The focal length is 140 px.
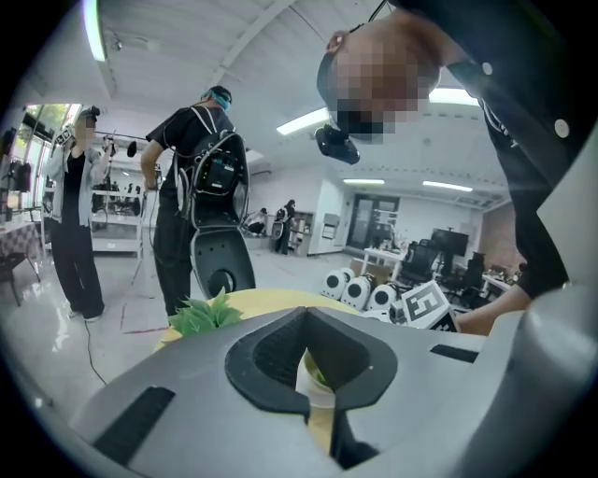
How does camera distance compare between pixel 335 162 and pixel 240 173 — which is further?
pixel 335 162

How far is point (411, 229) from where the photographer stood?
408.7 cm

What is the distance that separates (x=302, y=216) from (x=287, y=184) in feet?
4.356

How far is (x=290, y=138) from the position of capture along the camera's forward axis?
2873 millimetres

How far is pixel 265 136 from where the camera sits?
9.478 ft

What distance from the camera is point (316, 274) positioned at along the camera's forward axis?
110.29 inches

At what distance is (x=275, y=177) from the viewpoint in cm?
493.9

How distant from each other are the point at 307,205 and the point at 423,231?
3.910m

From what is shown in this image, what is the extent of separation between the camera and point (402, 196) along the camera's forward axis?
4293 millimetres

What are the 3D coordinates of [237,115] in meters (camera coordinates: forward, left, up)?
(2.105, 1.287, 2.386)

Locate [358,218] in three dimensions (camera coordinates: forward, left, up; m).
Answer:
(5.255, -2.129, 0.693)

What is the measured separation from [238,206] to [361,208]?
5285 millimetres

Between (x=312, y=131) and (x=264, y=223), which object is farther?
(x=264, y=223)

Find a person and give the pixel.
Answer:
(171, 224)

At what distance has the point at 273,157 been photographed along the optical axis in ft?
12.935

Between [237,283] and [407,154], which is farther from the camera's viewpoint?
[407,154]

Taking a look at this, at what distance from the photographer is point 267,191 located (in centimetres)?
513.5

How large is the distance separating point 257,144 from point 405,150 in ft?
11.321
